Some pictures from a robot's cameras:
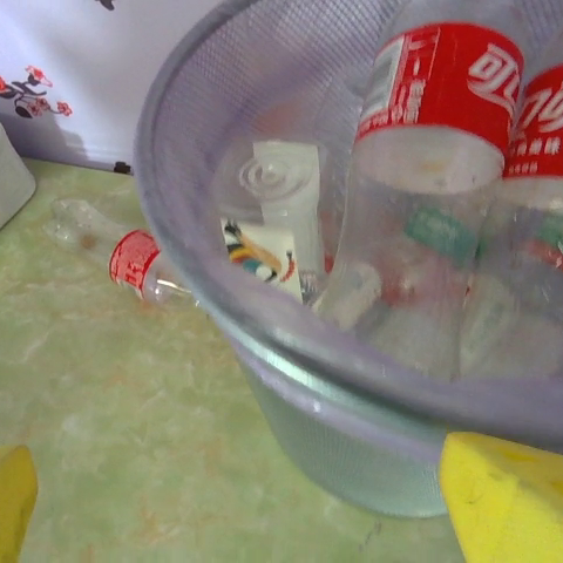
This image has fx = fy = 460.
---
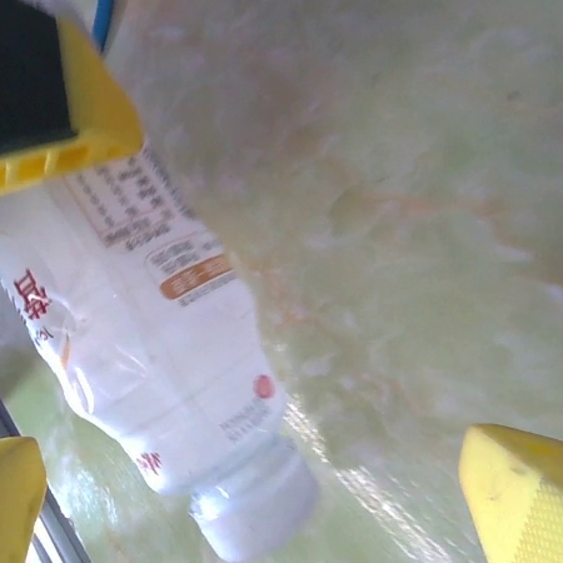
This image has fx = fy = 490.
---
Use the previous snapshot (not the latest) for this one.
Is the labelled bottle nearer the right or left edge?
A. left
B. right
B. right
